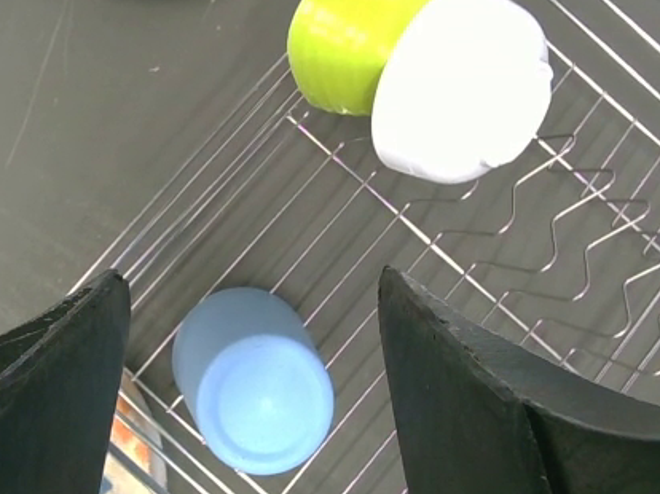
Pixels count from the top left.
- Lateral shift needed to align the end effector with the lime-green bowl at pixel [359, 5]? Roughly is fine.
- Right by 5 cm
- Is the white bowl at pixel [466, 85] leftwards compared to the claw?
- No
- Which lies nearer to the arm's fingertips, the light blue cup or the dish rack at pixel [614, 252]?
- The light blue cup
